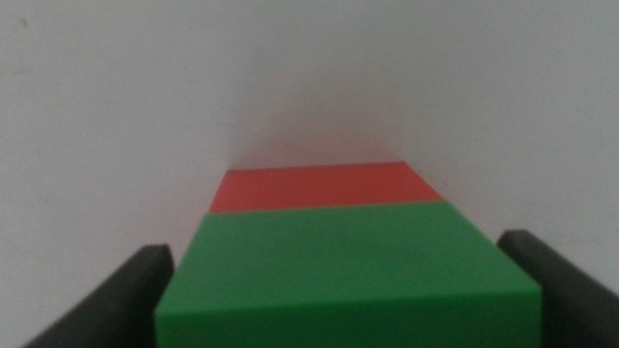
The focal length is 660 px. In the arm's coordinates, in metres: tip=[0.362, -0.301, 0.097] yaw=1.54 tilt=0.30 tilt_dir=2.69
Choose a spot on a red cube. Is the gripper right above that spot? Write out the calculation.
Red cube: at (323, 186)
Going straight down, the gripper lands at: (344, 291)
Error right in the image: about 0.001 m
Error up in the image: about 0.012 m
Image right, in the arm's axes = (cos(yaw), sin(yaw)) = (cos(1.54), sin(1.54)) = (0.031, 1.000)
Image up, in the arm's axes = (-sin(yaw), cos(yaw)) = (-1.000, 0.031)
Move = error right * image right + error up * image up = 0.001 * (0.031, 1.000) + 0.012 * (-1.000, 0.031) = (-0.012, 0.001) m
Goal = tip + move = (0.362, -0.301) + (-0.012, 0.001) = (0.350, -0.300) m
Distance to move = sqrt((-0.012)^2 + 0.001^2) = 0.012 m
Lined up (within 0.02 m)? 0.012 < 0.02, so yes
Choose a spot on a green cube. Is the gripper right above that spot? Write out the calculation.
Green cube: at (345, 293)
Going straight down, the gripper lands at: (344, 291)
Error right in the image: about -0.004 m
Error up in the image: about 0.010 m
Image right, in the arm's axes = (cos(yaw), sin(yaw)) = (cos(1.54), sin(1.54)) = (0.031, 1.000)
Image up, in the arm's axes = (-sin(yaw), cos(yaw)) = (-1.000, 0.031)
Move = error right * image right + error up * image up = -0.004 * (0.031, 1.000) + 0.010 * (-1.000, 0.031) = (-0.010, -0.004) m
Goal = tip + move = (0.362, -0.301) + (-0.010, -0.004) = (0.352, -0.305) m
Distance to move = sqrt((-0.010)^2 + (-0.004)^2) = 0.011 m
Lined up (within 0.02 m)? 0.011 < 0.02, so yes
